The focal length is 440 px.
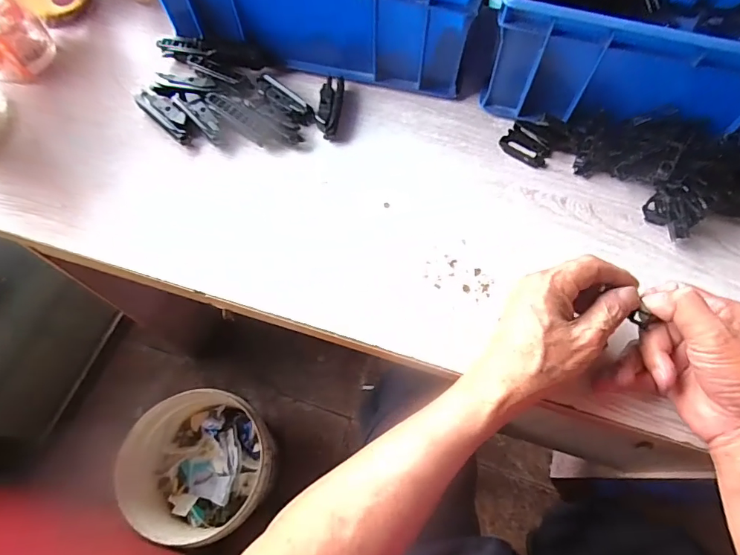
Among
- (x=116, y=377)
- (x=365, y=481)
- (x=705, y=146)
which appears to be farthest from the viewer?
(x=116, y=377)

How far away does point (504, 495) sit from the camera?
101.5 cm

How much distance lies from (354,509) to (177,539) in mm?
697

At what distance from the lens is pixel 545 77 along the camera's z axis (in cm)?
42.7

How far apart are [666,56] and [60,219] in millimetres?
554

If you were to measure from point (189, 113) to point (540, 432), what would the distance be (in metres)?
0.698

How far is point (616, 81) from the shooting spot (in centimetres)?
40.5

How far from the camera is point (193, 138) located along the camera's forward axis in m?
0.454

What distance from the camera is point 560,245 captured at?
1.366 feet

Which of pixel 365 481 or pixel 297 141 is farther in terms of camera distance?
pixel 297 141

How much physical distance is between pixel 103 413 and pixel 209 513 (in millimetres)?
379

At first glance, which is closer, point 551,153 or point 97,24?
point 551,153

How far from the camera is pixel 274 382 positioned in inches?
45.35

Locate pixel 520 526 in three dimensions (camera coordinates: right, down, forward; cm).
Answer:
(34.2, 56.4, 99.1)

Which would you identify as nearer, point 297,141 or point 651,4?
point 297,141

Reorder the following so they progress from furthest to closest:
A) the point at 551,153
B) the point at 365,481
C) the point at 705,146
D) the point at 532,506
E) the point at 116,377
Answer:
the point at 116,377
the point at 532,506
the point at 551,153
the point at 705,146
the point at 365,481

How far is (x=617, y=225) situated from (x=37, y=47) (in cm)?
63.0

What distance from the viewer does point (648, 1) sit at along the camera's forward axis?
51.9cm

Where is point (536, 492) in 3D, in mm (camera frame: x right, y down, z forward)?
(387, 499, 1012)

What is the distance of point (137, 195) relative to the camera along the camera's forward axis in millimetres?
448

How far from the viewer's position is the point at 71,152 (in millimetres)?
457

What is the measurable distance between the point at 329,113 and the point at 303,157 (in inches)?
2.07

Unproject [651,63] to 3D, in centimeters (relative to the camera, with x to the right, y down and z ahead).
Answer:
(24.4, -18.6, 37.6)
